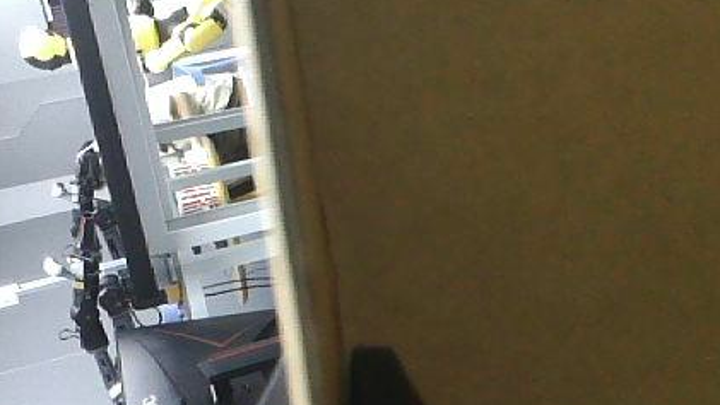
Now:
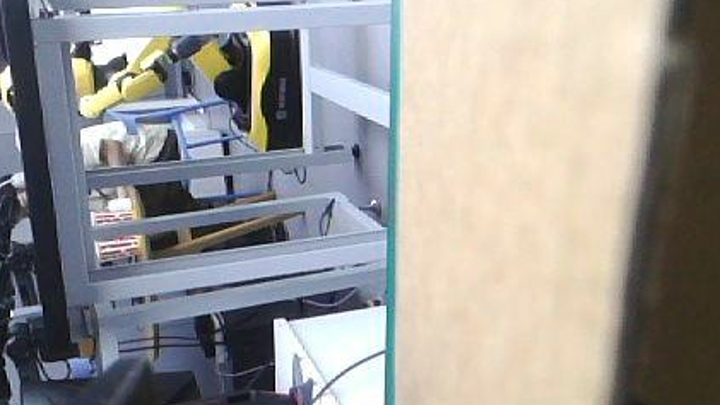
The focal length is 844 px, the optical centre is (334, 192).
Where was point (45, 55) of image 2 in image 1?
[100, 12]
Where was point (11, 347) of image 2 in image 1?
[103, 298]
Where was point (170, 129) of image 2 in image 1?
[235, 76]
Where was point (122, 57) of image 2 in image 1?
[182, 9]
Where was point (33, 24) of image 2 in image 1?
out of view
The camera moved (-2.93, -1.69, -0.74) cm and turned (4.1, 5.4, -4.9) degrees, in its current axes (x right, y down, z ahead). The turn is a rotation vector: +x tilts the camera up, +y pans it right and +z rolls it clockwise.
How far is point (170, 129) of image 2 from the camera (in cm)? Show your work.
Same point in image 1: (235, 76)
Lens distortion: small
Corrected for the turn = (235, 76) rotated by (-4.1, -5.4, 4.9) degrees = (162, 124)
Shift in x = 162 - 170 = -8 px, too small to triangulate
Depth by eye ≈ 367.7 cm
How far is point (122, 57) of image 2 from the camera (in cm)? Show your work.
Same point in image 1: (182, 9)
Lens distortion: small
Corrected for the turn = (182, 9) rotated by (-4.1, -5.4, 4.9) degrees = (115, 52)
Shift in x = 115 - 122 = -7 px, too small to triangulate
Depth by eye ≈ 360.4 cm
